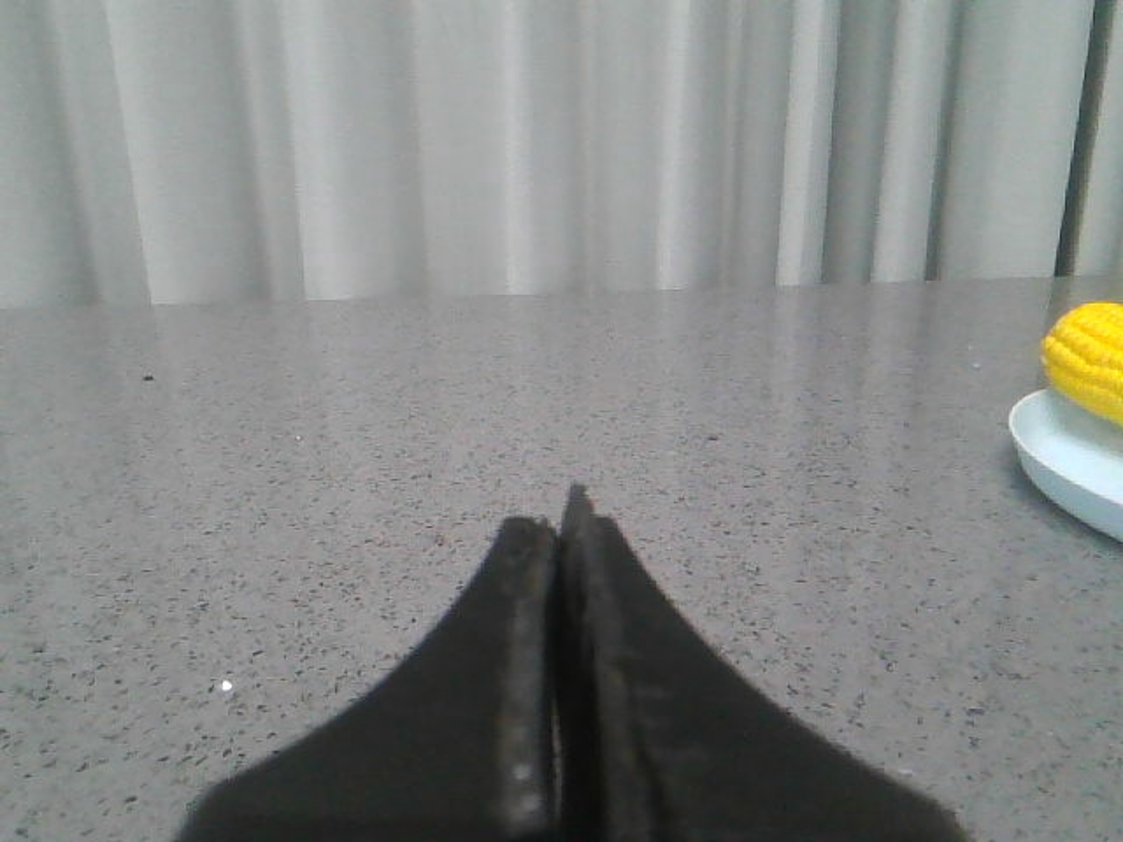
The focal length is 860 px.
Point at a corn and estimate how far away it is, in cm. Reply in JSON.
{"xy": [1081, 349], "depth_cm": 39.6}
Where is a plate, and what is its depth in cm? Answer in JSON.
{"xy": [1071, 451], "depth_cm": 39.3}
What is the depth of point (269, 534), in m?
0.351
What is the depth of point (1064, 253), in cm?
77.5
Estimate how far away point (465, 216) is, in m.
0.741
